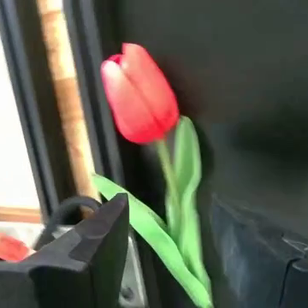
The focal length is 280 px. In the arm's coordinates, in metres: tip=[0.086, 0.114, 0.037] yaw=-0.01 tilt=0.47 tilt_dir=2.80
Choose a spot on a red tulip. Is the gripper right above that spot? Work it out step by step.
Red tulip: pixel (140, 95)
Where the gripper would land: (204, 174)
Gap right in the image ≈ -0.026 m
Gap up in the image ≈ 0.044 m
Image right, in the arm's axes = (cos(yaw), sin(yaw)) = (cos(-0.01), sin(-0.01)) = (1.000, -0.010)
Image up, in the arm's axes = (-sin(yaw), cos(yaw)) = (0.010, 1.000)
Move = gap right · image right + gap up · image up = -0.026 · (1.000, -0.010) + 0.044 · (0.010, 1.000) = (-0.026, 0.044) m
Target = tip + move = (0.086, 0.114) + (-0.026, 0.044) = (0.060, 0.158) m
Length of the move = √((-0.026)² + 0.044²) = 0.051 m
Lined up (within 0.02 m)? 0.051 ≥ 0.02, so no
